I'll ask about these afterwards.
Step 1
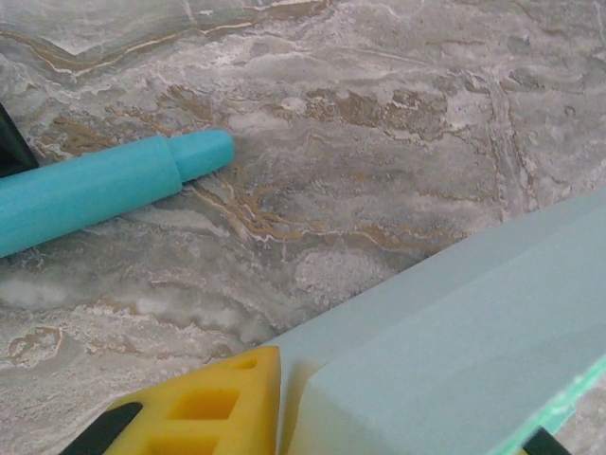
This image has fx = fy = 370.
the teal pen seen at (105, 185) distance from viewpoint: 17.6 cm
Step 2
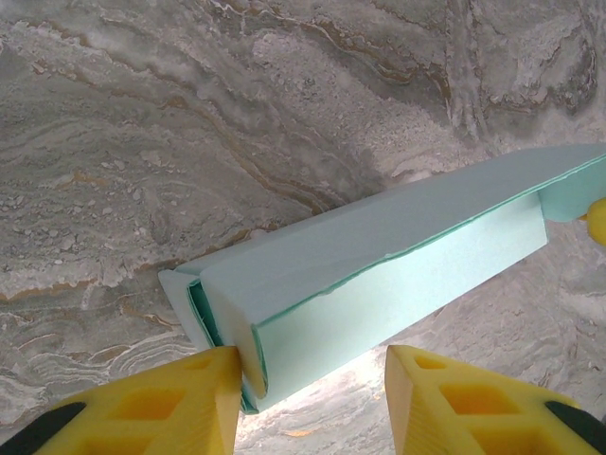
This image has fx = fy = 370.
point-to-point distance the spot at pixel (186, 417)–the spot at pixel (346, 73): 24.2 cm
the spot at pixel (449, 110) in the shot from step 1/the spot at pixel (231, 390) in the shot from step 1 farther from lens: The spot at pixel (449, 110) in the shot from step 1
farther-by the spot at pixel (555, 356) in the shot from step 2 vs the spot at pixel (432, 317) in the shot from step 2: 6.4 cm
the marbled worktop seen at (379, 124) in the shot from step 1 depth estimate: 27.1 cm
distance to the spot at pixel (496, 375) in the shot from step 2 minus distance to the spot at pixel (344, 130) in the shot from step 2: -17.7 cm
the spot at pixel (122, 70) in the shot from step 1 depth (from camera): 22.5 cm
